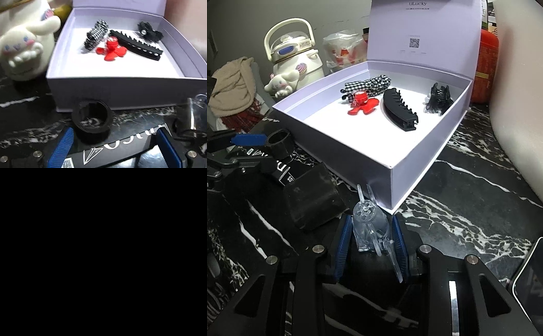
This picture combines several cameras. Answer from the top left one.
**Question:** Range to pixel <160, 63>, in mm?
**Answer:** 228 millimetres

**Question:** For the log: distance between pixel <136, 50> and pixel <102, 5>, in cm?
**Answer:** 13.4 centimetres

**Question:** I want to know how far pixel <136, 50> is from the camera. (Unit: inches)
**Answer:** 9.2 inches

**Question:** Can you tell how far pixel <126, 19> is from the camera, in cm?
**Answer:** 28.1 centimetres

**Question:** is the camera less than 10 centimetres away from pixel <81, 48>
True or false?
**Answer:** False

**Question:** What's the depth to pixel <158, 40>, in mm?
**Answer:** 268 millimetres

